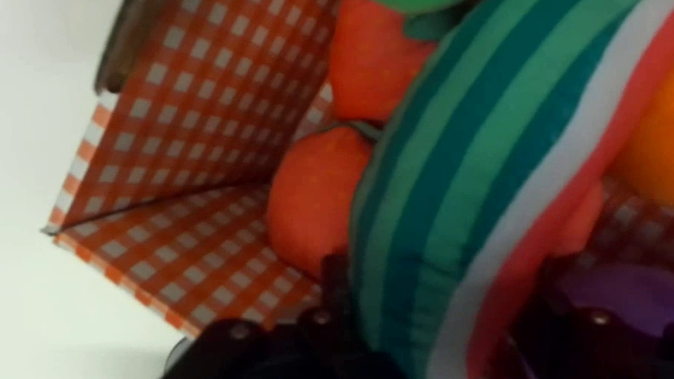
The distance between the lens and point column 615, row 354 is 10.5 cm.
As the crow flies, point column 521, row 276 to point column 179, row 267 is 9.5 cm.
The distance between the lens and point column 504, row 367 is 19.2 cm.
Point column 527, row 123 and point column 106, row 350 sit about 23.6 cm from each other.
